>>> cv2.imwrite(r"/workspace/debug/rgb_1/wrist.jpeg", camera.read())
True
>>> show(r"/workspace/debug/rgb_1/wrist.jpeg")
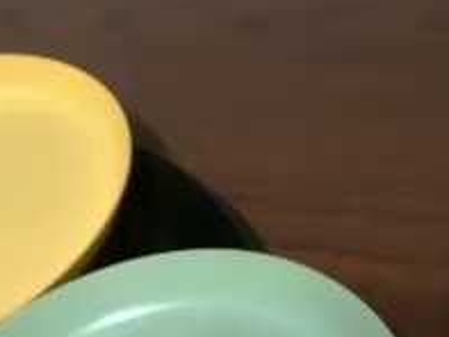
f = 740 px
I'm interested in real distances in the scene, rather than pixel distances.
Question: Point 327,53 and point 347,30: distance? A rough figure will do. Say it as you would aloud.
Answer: Thirty-five millimetres

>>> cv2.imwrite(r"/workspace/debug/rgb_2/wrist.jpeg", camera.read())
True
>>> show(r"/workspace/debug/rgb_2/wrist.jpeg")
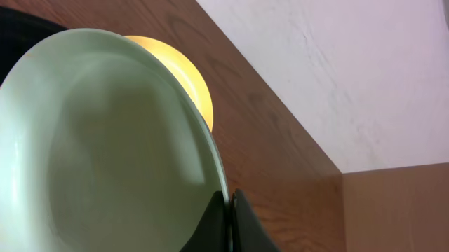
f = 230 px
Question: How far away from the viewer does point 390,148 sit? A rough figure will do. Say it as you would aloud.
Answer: Six hundred eighty-eight millimetres

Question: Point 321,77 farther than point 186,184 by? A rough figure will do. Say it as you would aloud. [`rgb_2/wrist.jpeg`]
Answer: Four hundred forty-two millimetres

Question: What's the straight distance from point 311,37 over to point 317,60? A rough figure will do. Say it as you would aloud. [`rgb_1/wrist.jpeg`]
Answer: Thirty-four millimetres

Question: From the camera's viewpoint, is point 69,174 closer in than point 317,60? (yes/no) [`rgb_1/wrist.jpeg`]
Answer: Yes

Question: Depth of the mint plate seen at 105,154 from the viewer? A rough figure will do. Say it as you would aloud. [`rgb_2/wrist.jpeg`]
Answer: One hundred forty-one millimetres

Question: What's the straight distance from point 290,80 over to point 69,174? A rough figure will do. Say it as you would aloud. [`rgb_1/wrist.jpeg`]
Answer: One hundred sixty-two millimetres

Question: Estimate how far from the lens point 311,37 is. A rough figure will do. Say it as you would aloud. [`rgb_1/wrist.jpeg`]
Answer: Five hundred fourteen millimetres

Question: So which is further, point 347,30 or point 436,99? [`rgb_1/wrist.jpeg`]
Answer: Point 347,30

